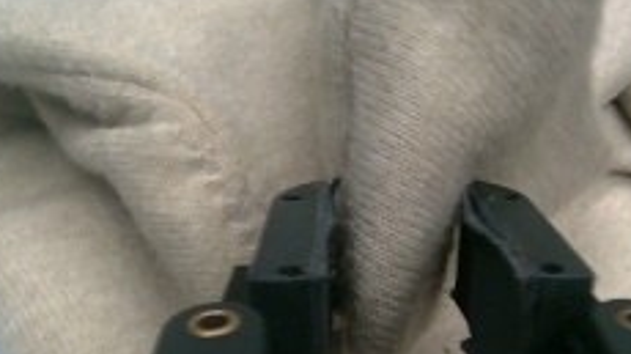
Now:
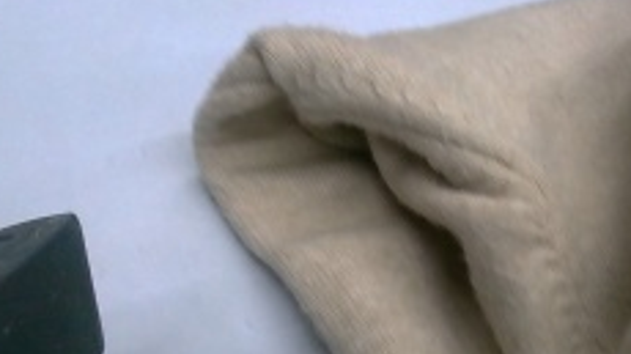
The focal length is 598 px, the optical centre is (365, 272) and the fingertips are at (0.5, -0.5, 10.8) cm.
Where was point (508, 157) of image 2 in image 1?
[146, 77]
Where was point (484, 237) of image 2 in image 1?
[127, 171]
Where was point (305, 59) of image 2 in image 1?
out of view
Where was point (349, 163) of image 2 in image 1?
[32, 132]
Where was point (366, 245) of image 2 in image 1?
[38, 215]
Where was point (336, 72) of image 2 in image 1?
out of view
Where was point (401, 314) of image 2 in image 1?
[74, 281]
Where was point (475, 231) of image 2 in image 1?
[117, 167]
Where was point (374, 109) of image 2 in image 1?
out of view
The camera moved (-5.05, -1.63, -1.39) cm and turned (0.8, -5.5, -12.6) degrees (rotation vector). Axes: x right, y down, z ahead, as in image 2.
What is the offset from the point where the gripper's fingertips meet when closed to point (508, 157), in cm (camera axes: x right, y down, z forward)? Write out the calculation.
In image 1: (146, 77)
Lens distortion: small
Corrected for the turn = (146, 77) rotated by (-0.8, 5.5, 12.6) degrees = (254, 56)
Shift in x = 254 − 508 = -254 px
Pixels from centre = 254 − 365 = -111 px
Depth = (focal length × move right − pixels from centre × move ahead) ÷ shift = (598 × (-5.05) − (-111) × (-1.39)) ÷ (-254) = (-3019.9 − 154.29) ÷ (-254) = -3174.19 ÷ (-254) = 12.5 cm
Right of the camera = (x − centre x) × depth ÷ focal length = (508 − 365) × 12.5 ÷ 598 = 3.0 cm
Down from the camera = (y − centre y) × depth ÷ focal length = (157 − 272) × 12.5 ÷ 598 = -2.4 cm
From the fingertips = (right, down, depth) − fingertips = (3.0, -2.4, 12.5) − (0.5, -0.5, 10.8) = (2.5, -1.9, 1.7) cm
If I closed now, would that point be between the fingertips? no
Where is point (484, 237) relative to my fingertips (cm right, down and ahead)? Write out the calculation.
In image 1: (127, 171)
Lens distortion: small
Corrected for the turn = (127, 171) rotated by (-0.8, 5.5, 12.6) degrees = (217, 141)
Shift in x = 217 − 484 = -267 px
Pixels from centre = 217 − 365 = -148 px
Depth = (focal length × move right − pixels from centre × move ahead) ÷ shift = (598 × (-5.05) − (-148) × (-1.39)) ÷ (-267) = (-3019.9 − 205.72) ÷ (-267) = -3225.62 ÷ (-267) = 12.1 cm
Right of the camera = (x − centre x) × depth ÷ focal length = (484 − 365) × 12.1 ÷ 598 = 2.4 cm
Down from the camera = (y − centre y) × depth ÷ focal length = (237 − 272) × 12.1 ÷ 598 = -0.7 cm
From the fingertips = (right, down, depth) − fingertips = (2.4, -0.7, 12.1) − (0.5, -0.5, 10.8) = (1.9, -0.2, 1.3) cm
If I closed now, would that point be between the fingertips? maybe
